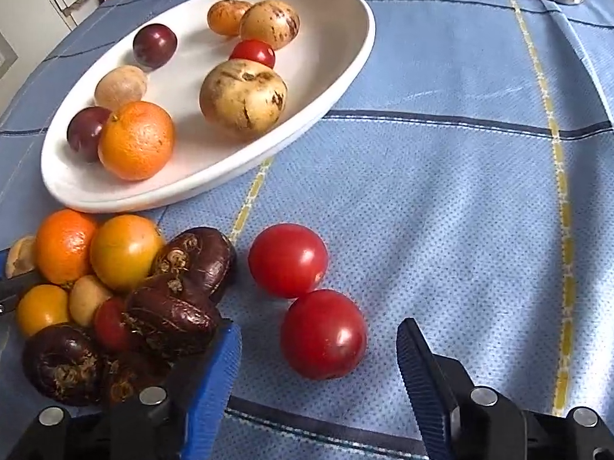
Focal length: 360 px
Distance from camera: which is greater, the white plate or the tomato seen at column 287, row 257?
the white plate
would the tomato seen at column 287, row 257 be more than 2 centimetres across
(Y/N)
Y
